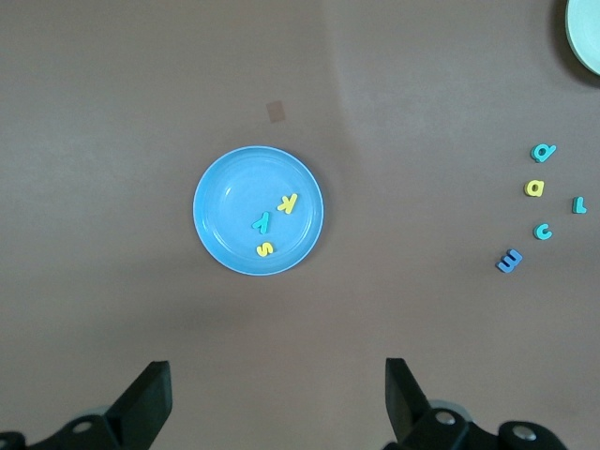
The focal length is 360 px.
Q1. How much is the width of the blue plate at (240, 215)?
A1. 0.197 metres

Q2. Where along the depth axis is the blue plate at (240, 215), counting from the camera?
A2. 0.572 metres

